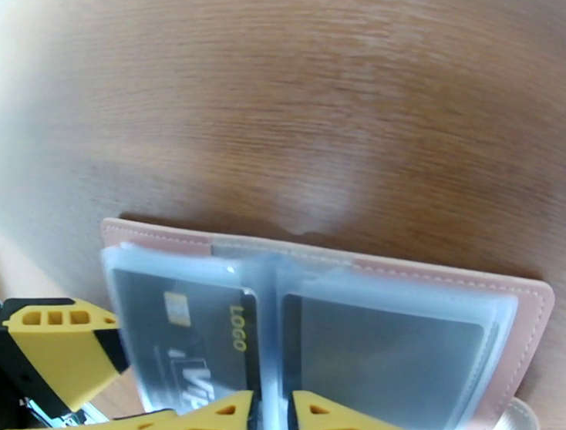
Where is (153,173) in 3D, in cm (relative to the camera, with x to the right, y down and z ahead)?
(-4.5, -1.5, 10.7)

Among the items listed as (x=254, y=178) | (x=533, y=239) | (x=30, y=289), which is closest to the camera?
(x=533, y=239)

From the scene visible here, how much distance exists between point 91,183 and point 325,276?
10.8cm

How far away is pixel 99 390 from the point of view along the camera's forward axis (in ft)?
0.373

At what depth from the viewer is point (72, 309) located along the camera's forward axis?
11.0 cm

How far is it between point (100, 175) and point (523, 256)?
151 millimetres

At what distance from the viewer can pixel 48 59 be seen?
0.410ft

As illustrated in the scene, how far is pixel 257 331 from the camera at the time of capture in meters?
0.092

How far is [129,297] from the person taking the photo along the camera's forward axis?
108 millimetres

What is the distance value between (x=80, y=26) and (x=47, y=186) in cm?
9.0

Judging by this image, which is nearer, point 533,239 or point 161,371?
point 533,239

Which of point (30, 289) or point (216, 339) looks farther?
point (30, 289)

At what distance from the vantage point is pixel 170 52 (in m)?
0.092

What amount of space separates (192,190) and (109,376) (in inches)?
3.66

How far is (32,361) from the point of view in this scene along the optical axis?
91mm

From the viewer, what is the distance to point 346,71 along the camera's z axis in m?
0.074

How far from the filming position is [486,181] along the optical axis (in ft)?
0.216

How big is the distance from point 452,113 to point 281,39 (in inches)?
1.88

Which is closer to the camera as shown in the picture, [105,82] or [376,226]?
[376,226]

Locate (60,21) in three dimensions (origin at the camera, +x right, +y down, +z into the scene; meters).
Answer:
(-0.119, -0.107, 0.115)

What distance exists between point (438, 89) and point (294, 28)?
4.0 cm

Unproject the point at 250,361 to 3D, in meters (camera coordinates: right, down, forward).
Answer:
(-0.010, 0.046, 0.094)

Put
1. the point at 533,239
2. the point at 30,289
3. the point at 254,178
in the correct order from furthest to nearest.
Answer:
the point at 30,289 → the point at 254,178 → the point at 533,239
